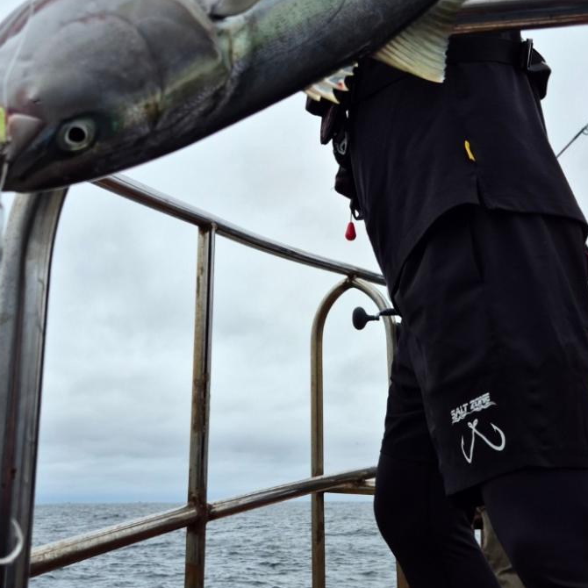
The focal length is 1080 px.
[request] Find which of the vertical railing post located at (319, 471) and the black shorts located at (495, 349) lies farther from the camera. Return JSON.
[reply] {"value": "vertical railing post"}
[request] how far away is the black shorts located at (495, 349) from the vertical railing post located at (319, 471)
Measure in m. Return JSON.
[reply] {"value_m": 1.312}
